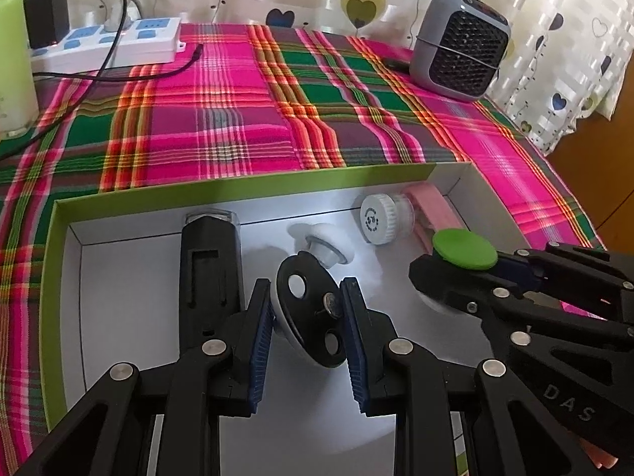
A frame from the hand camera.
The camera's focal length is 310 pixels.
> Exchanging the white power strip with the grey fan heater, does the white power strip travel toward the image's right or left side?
right
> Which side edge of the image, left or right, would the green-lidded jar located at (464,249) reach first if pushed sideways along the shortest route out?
right
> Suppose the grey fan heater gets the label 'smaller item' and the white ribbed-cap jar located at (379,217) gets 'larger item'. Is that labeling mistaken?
yes
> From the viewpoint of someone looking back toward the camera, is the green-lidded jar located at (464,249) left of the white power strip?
yes
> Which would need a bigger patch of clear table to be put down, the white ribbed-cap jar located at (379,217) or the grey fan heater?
the grey fan heater
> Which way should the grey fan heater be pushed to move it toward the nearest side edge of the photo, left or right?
right
